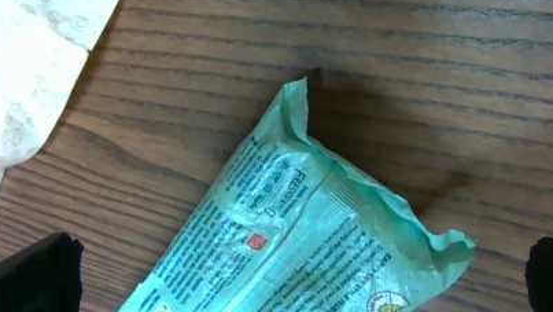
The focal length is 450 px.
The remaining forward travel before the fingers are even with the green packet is 30mm.
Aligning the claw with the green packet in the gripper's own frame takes 4mm to the left and 30mm down.
